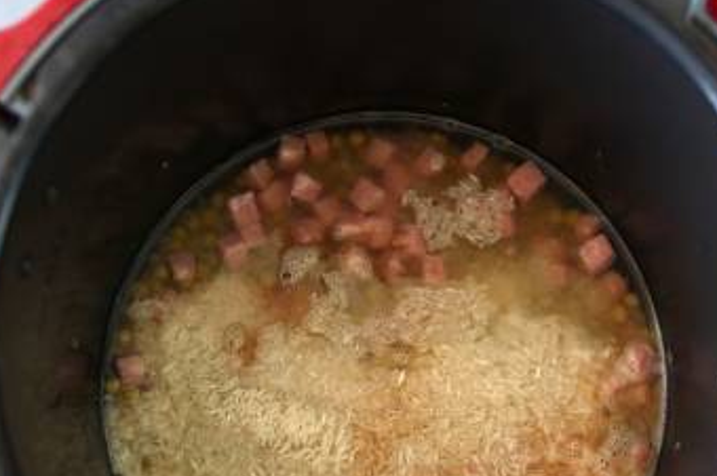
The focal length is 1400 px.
depth of the cooking liquid	56 centimeters
